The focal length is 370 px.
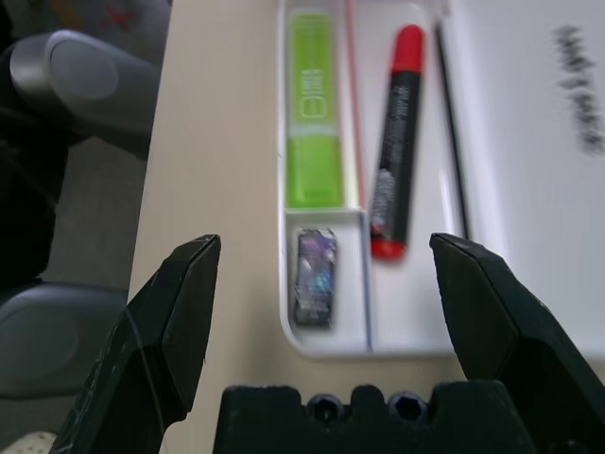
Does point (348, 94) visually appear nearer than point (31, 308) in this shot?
Yes

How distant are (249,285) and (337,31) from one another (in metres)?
0.146

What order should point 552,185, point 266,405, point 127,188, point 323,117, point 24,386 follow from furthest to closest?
point 127,188
point 24,386
point 323,117
point 552,185
point 266,405

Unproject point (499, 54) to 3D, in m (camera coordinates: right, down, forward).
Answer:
(0.094, -0.080, 0.172)

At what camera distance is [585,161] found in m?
0.136

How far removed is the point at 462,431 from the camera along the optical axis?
0.055m

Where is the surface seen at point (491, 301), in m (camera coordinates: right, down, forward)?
(0.045, 0.017, 0.086)

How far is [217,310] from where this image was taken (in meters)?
0.173

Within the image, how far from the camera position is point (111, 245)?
0.997 metres

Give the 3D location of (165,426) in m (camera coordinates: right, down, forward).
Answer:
(-0.031, 0.047, 0.087)

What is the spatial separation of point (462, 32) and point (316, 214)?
122 millimetres

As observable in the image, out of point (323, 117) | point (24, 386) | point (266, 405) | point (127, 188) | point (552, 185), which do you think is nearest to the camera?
point (266, 405)

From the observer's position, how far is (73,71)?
13.22 inches

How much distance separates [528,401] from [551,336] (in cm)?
1.5

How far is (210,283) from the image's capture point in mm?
113

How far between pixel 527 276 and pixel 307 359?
9.9 cm

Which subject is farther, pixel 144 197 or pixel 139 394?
pixel 144 197

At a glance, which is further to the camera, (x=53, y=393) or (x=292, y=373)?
(x=53, y=393)

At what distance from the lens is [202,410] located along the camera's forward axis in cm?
16.2

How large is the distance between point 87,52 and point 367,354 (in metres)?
0.367

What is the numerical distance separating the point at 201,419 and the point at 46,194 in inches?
10.57

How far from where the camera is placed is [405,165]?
0.172 meters

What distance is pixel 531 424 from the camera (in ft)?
0.249
